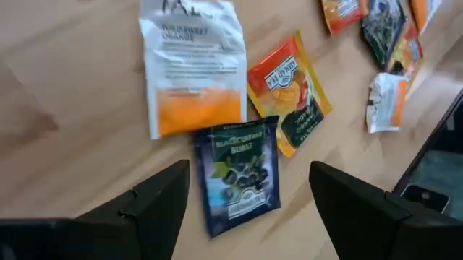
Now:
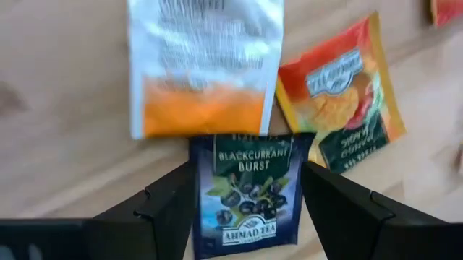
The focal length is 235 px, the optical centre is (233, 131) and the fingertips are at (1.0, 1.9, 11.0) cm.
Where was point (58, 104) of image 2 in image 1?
[90, 119]
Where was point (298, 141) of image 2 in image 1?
[268, 124]
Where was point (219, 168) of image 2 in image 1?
[217, 154]
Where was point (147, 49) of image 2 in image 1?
[157, 69]
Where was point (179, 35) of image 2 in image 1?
[178, 56]
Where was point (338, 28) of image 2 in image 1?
[277, 42]
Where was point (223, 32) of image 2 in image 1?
[207, 50]
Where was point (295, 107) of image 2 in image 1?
[261, 100]
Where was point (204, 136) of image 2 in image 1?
[203, 130]
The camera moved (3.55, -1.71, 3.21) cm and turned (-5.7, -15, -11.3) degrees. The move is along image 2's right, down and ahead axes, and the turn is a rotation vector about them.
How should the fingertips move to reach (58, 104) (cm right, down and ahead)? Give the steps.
Match in image 1: (90, 119)
Lens distortion: small
Corrected for the turn = (90, 119) rotated by (5.7, 15, 11.3) degrees = (169, 78)
Parallax in x = 169 − 58 = 111 px
Pixels from centre = 169 − 233 = -64 px
Depth = (focal length × move right − pixels from centre × move ahead) / parallax = (235 × 3.55 − (-64) × 3.21) / 111 = (834.25 − (-205.44)) / 111 = 1039.69 / 111 = 9.4 cm
Right of the camera = (x − centre x) × depth / focal length = (58 − 233) × 9.4 / 235 = -7.0 cm
Down from the camera = (y − centre y) × depth / focal length = (104 − 131) × 9.4 / 235 = -1.1 cm
From the fingertips = (right, down, depth) − fingertips = (-7.0, -1.1, 9.4) − (1.0, 1.9, 11.0) = (-8.0, -3.0, -1.6) cm
Is that point where the fingertips would close? no
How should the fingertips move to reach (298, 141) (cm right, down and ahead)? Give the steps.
Match in image 1: (268, 124)
Lens distortion: small
Corrected for the turn = (268, 124) rotated by (5.7, 15, 11.3) degrees = (338, 113)
Parallax in x = 338 − 298 = 40 px
Pixels from centre = 338 − 233 = 105 px
Depth = (focal length × move right − pixels from centre × move ahead) / parallax = (235 × 3.55 − 105 × 3.21) / 40 = (834.25 − 337.05) / 40 = 497.2 / 40 = 12.4 cm
Right of the camera = (x − centre x) × depth / focal length = (298 − 233) × 12.4 / 235 = 3.4 cm
Down from the camera = (y − centre y) × depth / focal length = (141 − 131) × 12.4 / 235 = 0.5 cm
From the fingertips = (right, down, depth) − fingertips = (3.4, 0.5, 12.4) − (1.0, 1.9, 11.0) = (2.4, -1.4, 1.4) cm
Is that point where the fingertips would close? no
